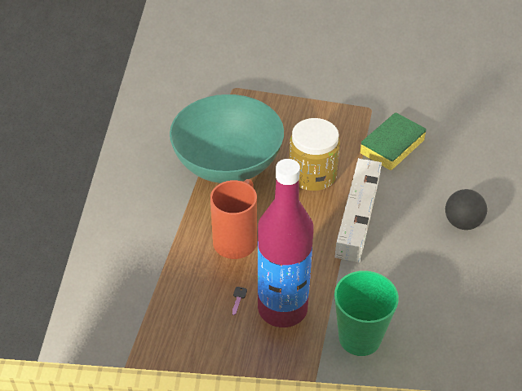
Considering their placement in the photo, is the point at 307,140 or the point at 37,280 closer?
the point at 307,140

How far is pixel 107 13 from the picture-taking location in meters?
2.855

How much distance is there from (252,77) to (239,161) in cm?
23.8

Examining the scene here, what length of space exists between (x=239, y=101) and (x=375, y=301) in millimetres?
475

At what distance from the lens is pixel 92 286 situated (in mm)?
1330

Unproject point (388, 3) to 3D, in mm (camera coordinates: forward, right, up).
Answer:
(1846, 275, 413)

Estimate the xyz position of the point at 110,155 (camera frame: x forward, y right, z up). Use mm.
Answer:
(1526, -267, 70)

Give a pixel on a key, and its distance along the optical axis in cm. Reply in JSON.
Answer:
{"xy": [239, 296], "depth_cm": 131.2}

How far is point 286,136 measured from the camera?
156.0 centimetres

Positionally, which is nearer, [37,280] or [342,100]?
[342,100]

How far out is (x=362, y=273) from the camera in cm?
121.9

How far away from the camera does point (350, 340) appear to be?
1.215 m

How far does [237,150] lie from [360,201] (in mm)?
258

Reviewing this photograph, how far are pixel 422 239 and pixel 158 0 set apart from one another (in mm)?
829

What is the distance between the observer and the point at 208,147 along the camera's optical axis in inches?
60.27

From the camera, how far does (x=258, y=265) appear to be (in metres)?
1.212

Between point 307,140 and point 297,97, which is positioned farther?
point 297,97

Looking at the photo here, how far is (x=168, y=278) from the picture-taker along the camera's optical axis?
4.396ft

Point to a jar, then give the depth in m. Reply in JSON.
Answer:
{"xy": [316, 153], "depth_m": 1.400}
